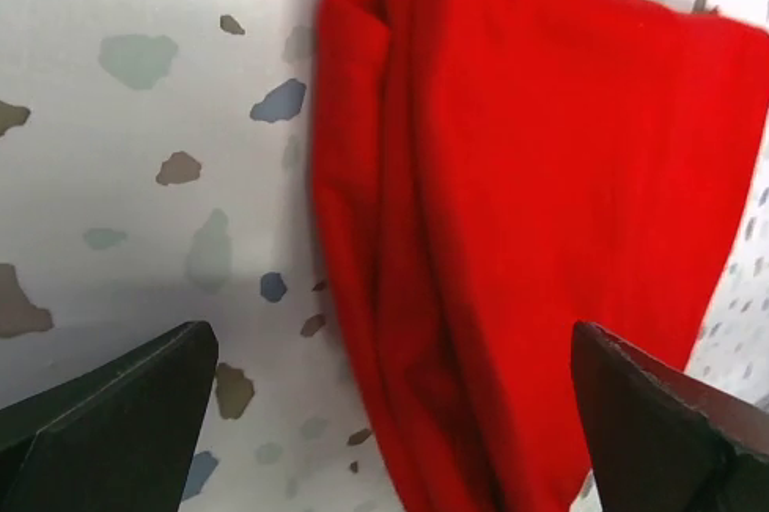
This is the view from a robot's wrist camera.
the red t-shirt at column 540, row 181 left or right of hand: Right.
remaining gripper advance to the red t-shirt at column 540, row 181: 6.3 cm.
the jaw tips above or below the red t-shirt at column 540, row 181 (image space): Below.
